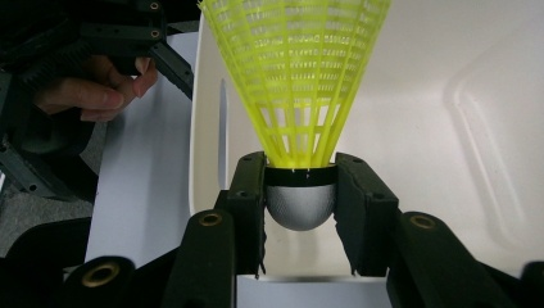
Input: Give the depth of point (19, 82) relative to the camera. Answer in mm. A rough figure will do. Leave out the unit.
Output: 163
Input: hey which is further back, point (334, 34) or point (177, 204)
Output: point (177, 204)
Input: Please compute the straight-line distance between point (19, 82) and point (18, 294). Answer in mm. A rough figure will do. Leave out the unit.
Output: 382
